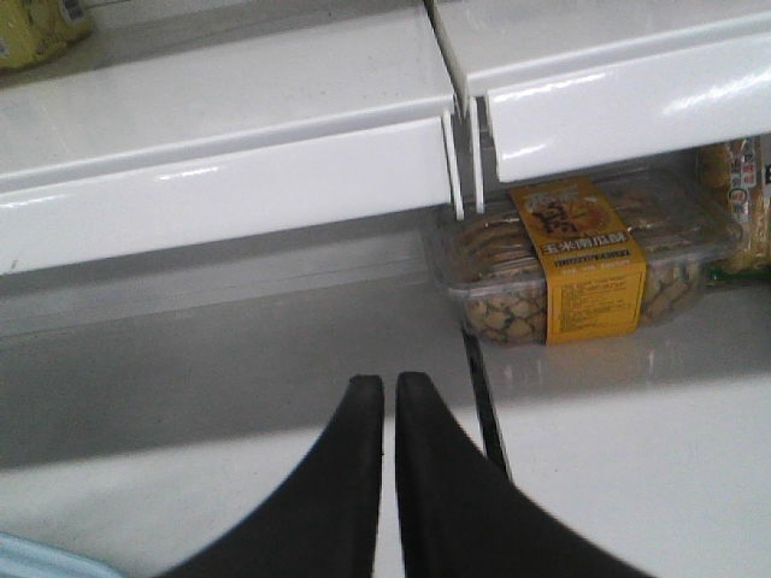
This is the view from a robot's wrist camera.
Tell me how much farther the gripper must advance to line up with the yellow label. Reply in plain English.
328 millimetres or so.
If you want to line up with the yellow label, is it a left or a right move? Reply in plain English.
Pretty sure it's right.
